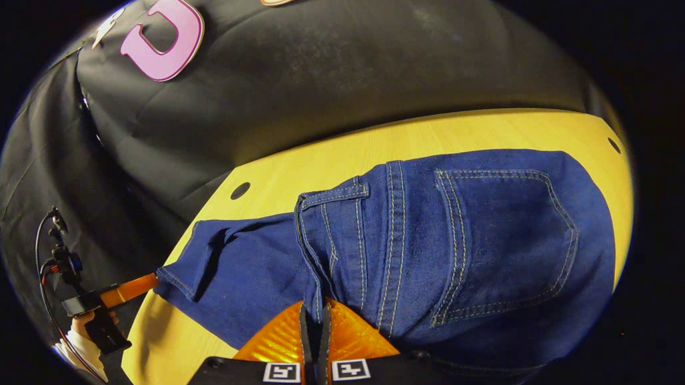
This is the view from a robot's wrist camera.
- The surface at (348, 174) from the surface at (268, 338), distance?
- approx. 27.8 cm
- Compute the depth of the surface at (268, 338) in camera coordinates.
- approx. 7.8 cm
- Give me the range from the camera to the surface at (173, 170).
- approx. 44.6 cm
- Estimate the distance from the camera to the surface at (178, 350).
- approx. 13.2 cm
- In the actual world, the surface at (364, 288) is how far from the surface at (173, 170)?
- approx. 58.5 cm
- which one closer to camera, the surface at (364, 288) or the surface at (348, 174)?
- the surface at (364, 288)
